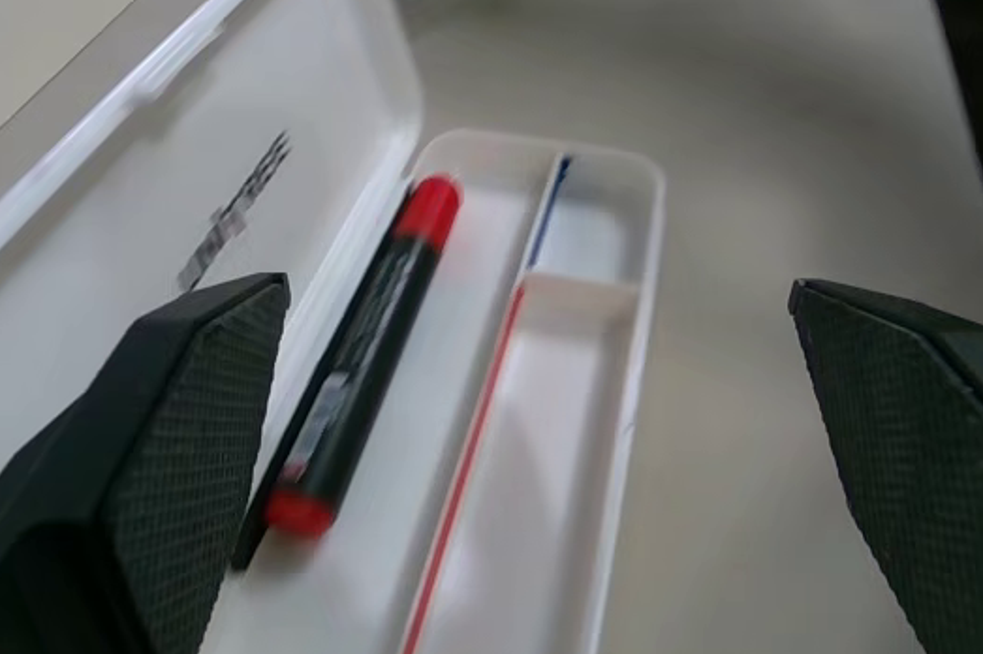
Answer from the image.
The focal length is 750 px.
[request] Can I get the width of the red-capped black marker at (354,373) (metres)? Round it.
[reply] Just about 0.02 m.
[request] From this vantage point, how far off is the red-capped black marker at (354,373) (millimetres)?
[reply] Roughly 196 mm.
